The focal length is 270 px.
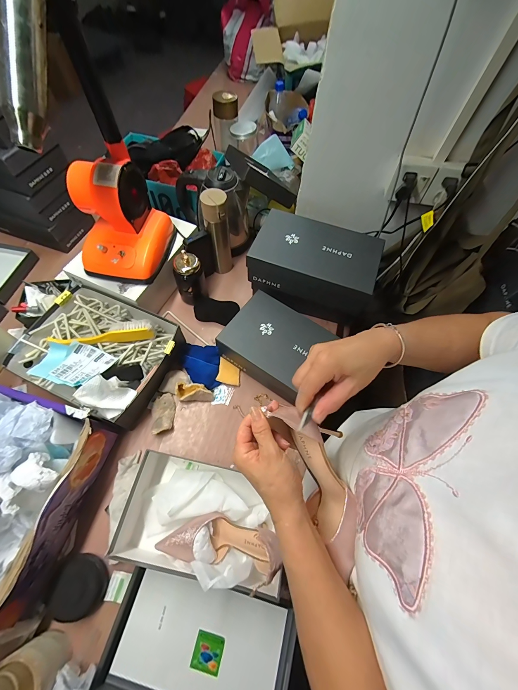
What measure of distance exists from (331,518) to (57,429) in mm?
480

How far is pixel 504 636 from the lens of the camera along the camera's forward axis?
0.483 ft

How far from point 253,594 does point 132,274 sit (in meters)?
0.689

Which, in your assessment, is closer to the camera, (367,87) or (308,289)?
(367,87)

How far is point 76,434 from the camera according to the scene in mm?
507

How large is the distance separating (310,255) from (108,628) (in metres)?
0.825

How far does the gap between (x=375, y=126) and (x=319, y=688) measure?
797mm

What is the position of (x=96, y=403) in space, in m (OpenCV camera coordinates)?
(-0.322, 0.117, 0.538)

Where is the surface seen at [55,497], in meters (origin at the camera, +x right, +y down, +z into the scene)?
(-0.344, 0.258, 0.459)

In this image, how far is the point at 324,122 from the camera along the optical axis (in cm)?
53.0

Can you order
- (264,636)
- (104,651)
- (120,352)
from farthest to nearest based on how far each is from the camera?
(120,352) > (264,636) > (104,651)

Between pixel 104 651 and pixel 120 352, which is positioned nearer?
pixel 104 651

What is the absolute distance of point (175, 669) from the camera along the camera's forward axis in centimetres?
46.7

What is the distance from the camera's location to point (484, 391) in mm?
246

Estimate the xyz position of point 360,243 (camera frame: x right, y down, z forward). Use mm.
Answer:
(242, -242, 645)

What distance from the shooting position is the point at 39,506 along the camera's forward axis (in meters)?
0.459

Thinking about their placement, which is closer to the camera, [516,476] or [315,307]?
[516,476]

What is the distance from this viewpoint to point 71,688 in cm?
42.0

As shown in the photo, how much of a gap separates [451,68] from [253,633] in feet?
3.733

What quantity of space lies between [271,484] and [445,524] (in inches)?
6.31

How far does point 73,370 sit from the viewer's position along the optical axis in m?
0.590

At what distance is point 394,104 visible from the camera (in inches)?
17.91

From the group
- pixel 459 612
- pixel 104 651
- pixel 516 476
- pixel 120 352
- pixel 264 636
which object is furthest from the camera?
pixel 120 352
